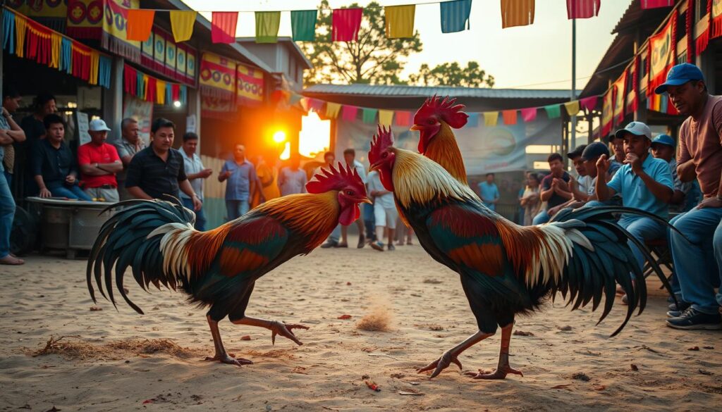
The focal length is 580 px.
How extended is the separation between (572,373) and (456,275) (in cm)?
507

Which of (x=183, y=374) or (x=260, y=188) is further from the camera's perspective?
(x=260, y=188)

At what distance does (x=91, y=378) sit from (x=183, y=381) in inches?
20.5

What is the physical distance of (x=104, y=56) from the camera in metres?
10.2

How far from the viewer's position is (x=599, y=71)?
643 inches

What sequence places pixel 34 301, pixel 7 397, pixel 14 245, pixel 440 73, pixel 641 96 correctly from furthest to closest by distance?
1. pixel 440 73
2. pixel 641 96
3. pixel 14 245
4. pixel 34 301
5. pixel 7 397

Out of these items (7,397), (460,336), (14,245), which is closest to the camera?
(7,397)

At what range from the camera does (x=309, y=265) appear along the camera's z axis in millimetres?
9398

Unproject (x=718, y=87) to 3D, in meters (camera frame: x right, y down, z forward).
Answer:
(7.52, -2.49, 12.29)

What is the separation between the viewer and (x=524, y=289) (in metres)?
3.31

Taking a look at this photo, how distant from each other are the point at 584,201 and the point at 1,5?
799cm

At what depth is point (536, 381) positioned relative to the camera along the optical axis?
3377 millimetres

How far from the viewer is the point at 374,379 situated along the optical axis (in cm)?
331

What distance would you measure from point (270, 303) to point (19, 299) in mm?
2277

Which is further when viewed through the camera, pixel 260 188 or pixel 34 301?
pixel 260 188

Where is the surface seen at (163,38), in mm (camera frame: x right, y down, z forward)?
(-4094, -3474, 12086)

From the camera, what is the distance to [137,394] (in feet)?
9.87

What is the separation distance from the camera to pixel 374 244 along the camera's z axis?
12195 mm

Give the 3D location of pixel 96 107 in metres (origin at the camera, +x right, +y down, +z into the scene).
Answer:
(-5.68, -2.12, 12.52)

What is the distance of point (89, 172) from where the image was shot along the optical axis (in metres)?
8.51

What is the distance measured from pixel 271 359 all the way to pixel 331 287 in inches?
129

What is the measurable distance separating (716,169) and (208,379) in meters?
4.14

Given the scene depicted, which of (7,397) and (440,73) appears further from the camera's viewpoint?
(440,73)
